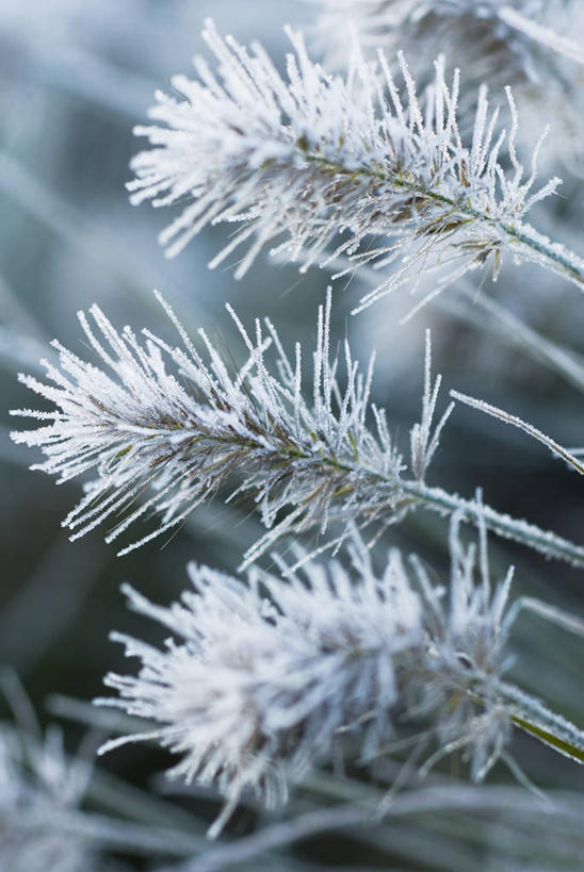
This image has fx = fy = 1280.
> I'd like to know the width of the feathery seed head near (337, 167). Round it.
About 4 cm.
> Distance of the feathery seed head near (337, 167) from the lens? Round it.
About 22 cm.
